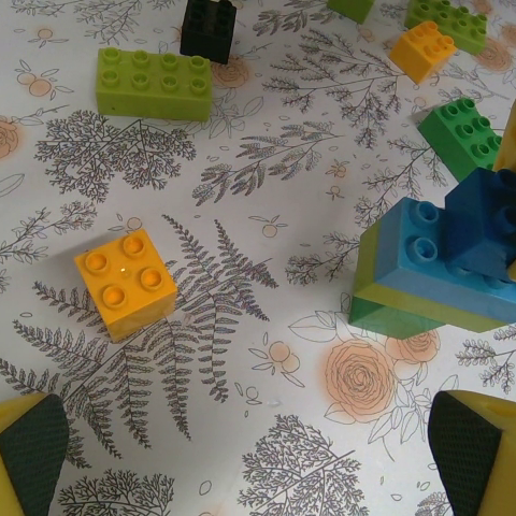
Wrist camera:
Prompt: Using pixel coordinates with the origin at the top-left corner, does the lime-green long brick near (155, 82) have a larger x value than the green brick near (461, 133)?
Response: No

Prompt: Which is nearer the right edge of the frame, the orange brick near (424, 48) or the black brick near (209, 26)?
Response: The orange brick

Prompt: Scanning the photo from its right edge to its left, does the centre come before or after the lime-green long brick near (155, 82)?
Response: Before

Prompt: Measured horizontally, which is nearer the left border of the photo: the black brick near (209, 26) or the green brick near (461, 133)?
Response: The black brick

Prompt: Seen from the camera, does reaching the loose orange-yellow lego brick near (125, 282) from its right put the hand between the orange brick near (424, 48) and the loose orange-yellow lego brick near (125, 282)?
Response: Yes

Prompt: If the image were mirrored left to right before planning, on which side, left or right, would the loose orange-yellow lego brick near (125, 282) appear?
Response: Right

